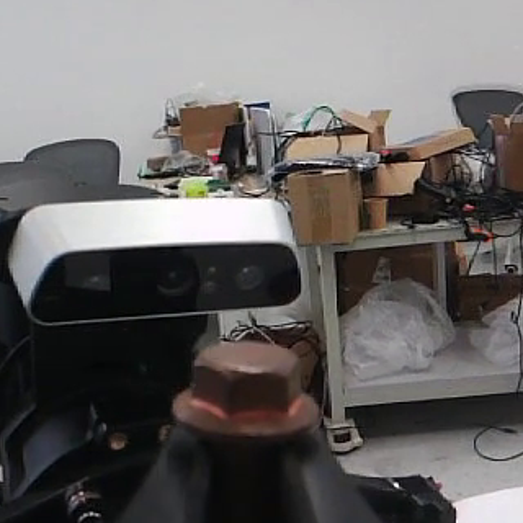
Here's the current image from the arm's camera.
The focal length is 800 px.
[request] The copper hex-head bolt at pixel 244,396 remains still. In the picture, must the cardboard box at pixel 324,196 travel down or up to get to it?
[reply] down
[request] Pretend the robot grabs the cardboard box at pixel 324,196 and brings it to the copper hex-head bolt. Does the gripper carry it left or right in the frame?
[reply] left
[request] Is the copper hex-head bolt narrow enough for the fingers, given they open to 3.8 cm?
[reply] yes
